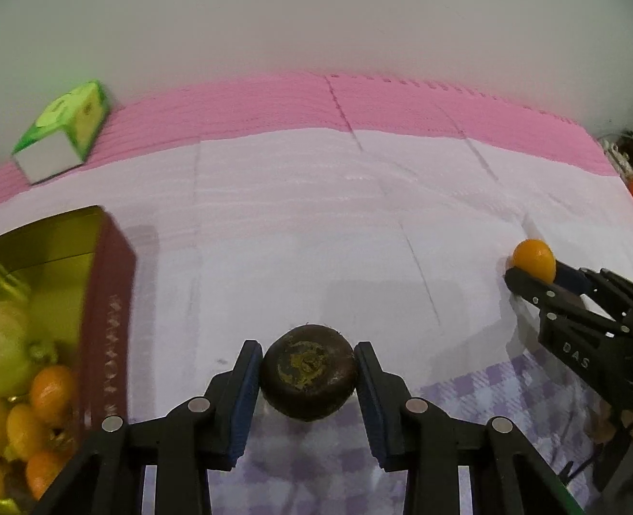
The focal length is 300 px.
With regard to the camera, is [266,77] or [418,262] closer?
[418,262]

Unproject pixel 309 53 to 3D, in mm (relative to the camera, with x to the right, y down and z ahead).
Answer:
(-7, -271, 326)

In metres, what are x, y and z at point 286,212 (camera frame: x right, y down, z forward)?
(-0.022, -0.033, 0.213)

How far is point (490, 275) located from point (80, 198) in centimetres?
37.1

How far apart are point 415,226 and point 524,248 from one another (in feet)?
0.292

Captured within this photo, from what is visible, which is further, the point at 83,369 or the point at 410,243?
the point at 410,243

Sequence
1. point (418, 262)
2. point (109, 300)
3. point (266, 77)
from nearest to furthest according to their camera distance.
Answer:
point (109, 300)
point (418, 262)
point (266, 77)

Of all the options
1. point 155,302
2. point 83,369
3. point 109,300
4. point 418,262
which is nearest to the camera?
point 83,369

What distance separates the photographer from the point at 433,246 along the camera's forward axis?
0.205m

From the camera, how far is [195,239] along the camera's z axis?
19.5cm

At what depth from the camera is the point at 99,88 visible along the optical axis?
0.889 feet

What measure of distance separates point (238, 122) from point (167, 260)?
17.5 cm

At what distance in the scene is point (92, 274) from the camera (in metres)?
0.124

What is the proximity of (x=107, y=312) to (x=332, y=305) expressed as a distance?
0.133m

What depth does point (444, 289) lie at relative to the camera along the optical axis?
186mm

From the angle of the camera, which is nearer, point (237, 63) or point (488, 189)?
point (488, 189)

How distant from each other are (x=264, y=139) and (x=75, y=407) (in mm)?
259

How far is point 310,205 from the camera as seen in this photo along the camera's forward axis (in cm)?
21.8

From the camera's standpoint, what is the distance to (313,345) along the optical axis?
0.344ft

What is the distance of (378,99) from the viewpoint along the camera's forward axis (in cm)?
32.7

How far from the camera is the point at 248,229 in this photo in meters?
0.202

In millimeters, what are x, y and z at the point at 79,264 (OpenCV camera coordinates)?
(-185, 3, 176)

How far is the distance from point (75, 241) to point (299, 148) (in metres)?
0.207
